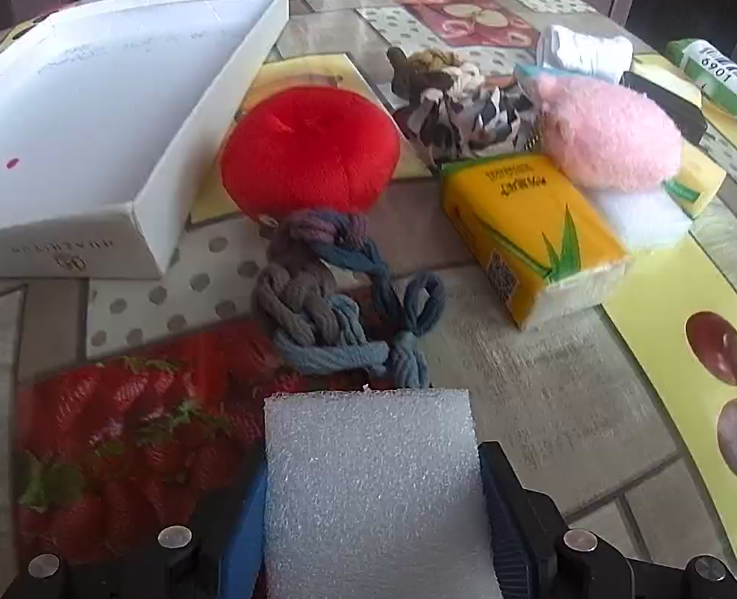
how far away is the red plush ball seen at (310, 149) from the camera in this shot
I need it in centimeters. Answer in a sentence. It's roughly 15.7 centimetres from the lens.
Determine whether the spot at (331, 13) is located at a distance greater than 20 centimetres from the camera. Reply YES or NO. YES
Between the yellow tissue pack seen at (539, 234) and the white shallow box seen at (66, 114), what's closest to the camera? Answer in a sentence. The yellow tissue pack is closest.
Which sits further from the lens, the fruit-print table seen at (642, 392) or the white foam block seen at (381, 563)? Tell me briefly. The fruit-print table.
